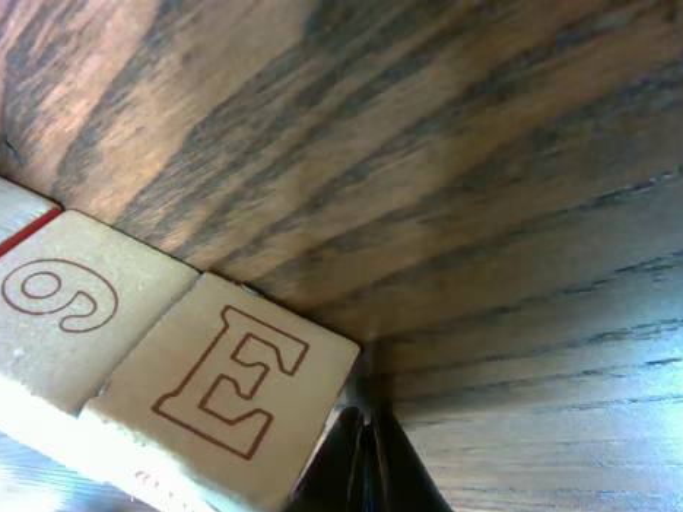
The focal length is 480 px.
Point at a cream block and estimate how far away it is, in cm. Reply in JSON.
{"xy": [209, 410], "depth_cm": 6.6}
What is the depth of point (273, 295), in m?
0.08
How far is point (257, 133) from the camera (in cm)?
6.0
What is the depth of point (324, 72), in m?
0.05
